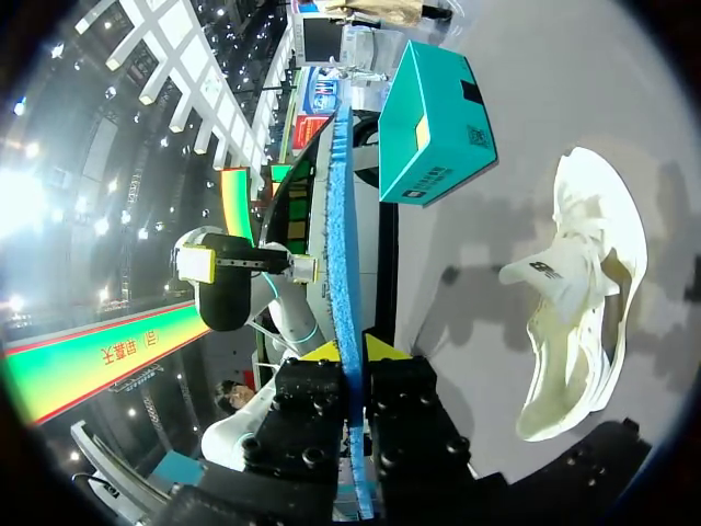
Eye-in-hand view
Which is the more faraway one, the surface at (233, 276) or the surface at (315, 146)? Use a full sentence. Answer: Between the surface at (233, 276) and the surface at (315, 146), the one lying at greater depth is the surface at (315, 146).
ok so the surface at (367, 244) and the surface at (211, 151), which one is further away from the camera in this shot
Use a full sentence. Answer: Checking the surface at (367, 244) against the surface at (211, 151), the farther from the camera turns out to be the surface at (211, 151).
What is the true 3D distance from the surface at (233, 276) to the surface at (237, 100)? Use a full sentence. Answer: The 3D distance between the surface at (233, 276) and the surface at (237, 100) comes to 7.9 meters.
Which one is closer up, the surface at (388, 271) or the surface at (237, 100)? Use a full sentence. Answer: Of the surface at (388, 271) and the surface at (237, 100), the lower depth value goes to the surface at (388, 271).
Is the gap between the camera and the surface at (248, 351) smaller than 10 meters? Answer: yes
need distance the surface at (248, 351) to the surface at (211, 151)
Use a full sentence. Answer: The estimated distance from the surface at (211, 151) to the surface at (248, 351) is 5.8 meters.
